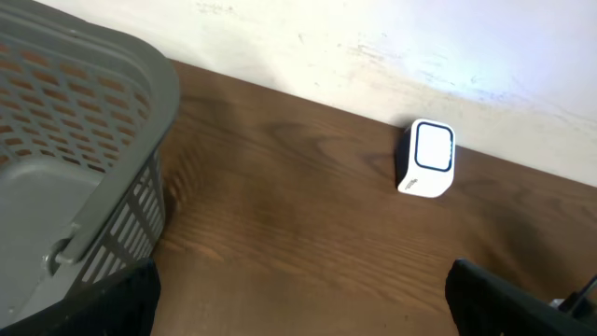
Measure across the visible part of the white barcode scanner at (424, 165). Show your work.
True span ≈ 14.0 cm
Endpoints: (423, 196), (426, 119)
Apparent span = √((426 - 423)² + (196 - 119)²) = 77 px
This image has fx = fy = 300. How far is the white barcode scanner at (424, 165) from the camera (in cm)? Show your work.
Depth = focal length × true span / apparent span = 300 × 14.0 / 77 = 54.5 cm
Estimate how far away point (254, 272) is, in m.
0.448
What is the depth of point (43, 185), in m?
0.443
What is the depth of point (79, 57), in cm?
28.1
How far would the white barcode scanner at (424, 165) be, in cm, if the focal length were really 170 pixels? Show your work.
Depth = focal length × true span / apparent span = 170 × 14.0 / 77 = 30.9 cm
